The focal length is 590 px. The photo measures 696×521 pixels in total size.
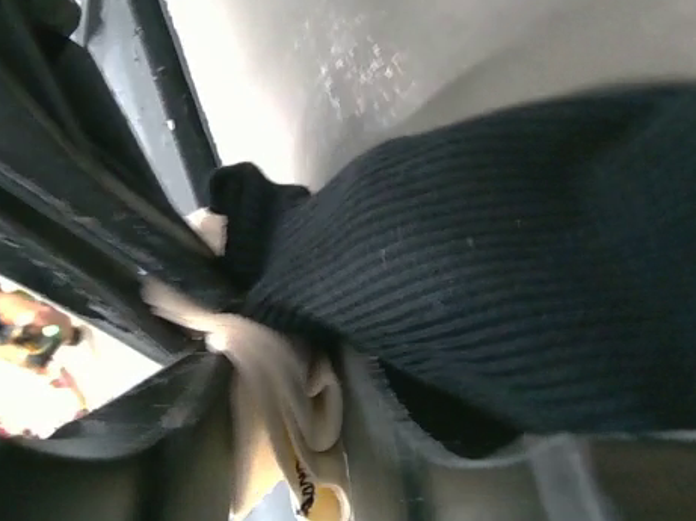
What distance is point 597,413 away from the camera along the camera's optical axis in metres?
0.076

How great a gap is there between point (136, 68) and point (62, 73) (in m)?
0.133

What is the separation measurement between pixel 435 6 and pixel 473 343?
55 millimetres

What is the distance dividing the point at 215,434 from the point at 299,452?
0.107 ft

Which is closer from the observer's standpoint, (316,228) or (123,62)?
(316,228)

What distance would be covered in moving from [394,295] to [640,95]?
0.041 m

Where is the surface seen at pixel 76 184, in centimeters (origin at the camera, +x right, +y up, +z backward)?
(-4.4, 1.2, -9.3)

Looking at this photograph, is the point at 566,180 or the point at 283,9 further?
the point at 283,9

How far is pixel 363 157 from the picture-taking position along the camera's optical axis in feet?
0.332

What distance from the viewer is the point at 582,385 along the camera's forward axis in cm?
7.6

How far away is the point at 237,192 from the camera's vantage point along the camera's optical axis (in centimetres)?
12.0

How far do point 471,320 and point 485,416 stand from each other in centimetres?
1.3

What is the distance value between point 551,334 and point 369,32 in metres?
0.068

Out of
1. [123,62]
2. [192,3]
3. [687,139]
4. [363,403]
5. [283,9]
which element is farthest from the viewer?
[123,62]

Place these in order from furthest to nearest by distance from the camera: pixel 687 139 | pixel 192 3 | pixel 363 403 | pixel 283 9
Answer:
pixel 192 3, pixel 283 9, pixel 363 403, pixel 687 139

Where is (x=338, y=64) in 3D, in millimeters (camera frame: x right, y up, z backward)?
(-2, 42, -125)

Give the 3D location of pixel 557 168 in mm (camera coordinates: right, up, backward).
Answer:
(28, 12, -81)

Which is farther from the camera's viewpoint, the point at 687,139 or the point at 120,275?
the point at 120,275

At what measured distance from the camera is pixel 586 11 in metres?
0.075

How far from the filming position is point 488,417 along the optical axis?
0.267 ft

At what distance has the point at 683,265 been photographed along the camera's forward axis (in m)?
0.072

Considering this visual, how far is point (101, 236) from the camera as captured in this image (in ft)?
0.320

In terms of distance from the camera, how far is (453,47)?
9.6 cm
